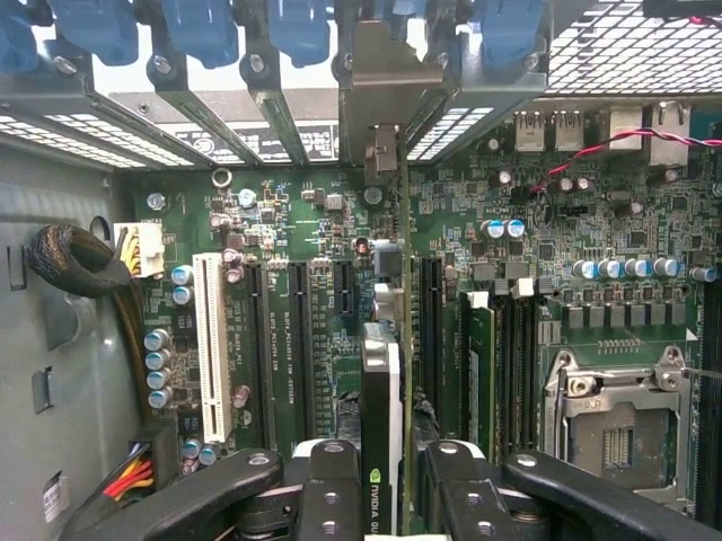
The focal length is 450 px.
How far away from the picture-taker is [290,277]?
0.21 m

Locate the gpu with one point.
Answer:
(385,383)

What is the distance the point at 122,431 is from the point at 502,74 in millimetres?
207

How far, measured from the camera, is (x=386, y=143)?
13.8 cm

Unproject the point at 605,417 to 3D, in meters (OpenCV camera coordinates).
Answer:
(0.123, 0.071, 0.220)

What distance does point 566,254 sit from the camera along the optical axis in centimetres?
21.5

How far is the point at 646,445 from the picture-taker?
224 mm

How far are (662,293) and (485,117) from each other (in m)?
0.16

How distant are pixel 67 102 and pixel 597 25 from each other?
13.1cm

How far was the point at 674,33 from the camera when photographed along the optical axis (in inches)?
4.68

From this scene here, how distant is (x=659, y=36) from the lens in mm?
121

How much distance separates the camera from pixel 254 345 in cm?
21.1

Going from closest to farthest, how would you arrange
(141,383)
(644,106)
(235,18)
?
(235,18), (644,106), (141,383)

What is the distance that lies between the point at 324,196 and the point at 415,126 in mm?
82

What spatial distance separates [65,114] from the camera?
10.7cm

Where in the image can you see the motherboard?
[305, 227]

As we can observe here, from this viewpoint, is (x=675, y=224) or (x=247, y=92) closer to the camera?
(x=247, y=92)

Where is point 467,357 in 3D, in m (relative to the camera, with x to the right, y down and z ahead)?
(0.051, 0.039, 0.210)

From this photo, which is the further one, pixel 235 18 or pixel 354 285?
pixel 354 285
